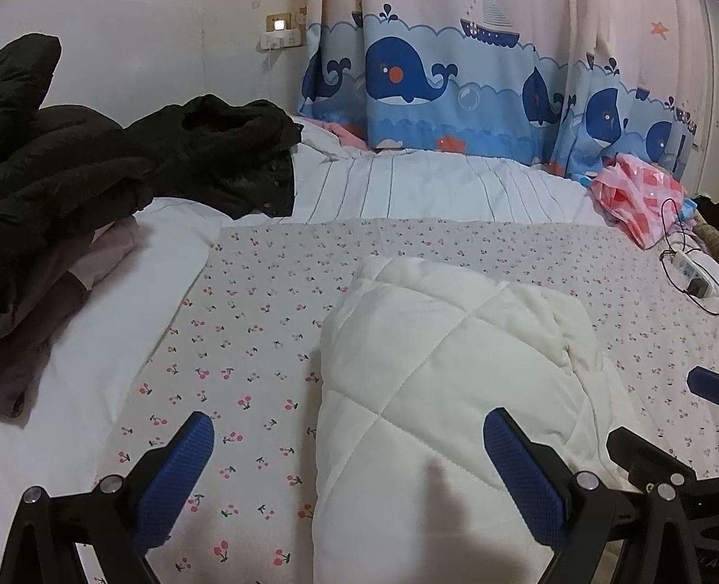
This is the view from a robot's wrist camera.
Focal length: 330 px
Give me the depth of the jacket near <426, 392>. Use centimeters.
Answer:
16.4 cm.
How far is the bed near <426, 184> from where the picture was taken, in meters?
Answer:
Looks like 0.788 m.
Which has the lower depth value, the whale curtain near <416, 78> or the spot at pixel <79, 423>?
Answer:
Closer: the spot at pixel <79, 423>
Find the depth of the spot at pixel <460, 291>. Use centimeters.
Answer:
About 22.7 cm from the camera.
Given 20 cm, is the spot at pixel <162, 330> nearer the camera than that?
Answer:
nope
